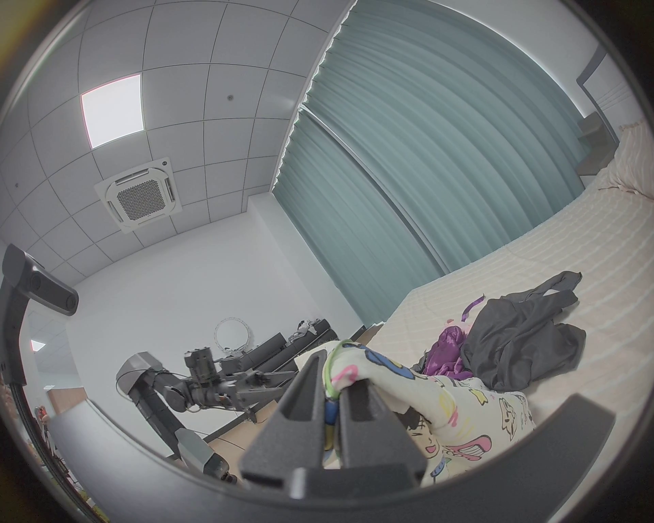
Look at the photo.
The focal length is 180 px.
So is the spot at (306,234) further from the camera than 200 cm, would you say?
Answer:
yes
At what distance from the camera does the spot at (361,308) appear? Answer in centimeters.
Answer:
253.2
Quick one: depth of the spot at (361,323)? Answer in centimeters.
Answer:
263.3
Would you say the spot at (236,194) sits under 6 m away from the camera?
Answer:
yes
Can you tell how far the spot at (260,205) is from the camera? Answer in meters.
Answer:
2.836
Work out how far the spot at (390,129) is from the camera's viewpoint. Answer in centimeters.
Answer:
126.5
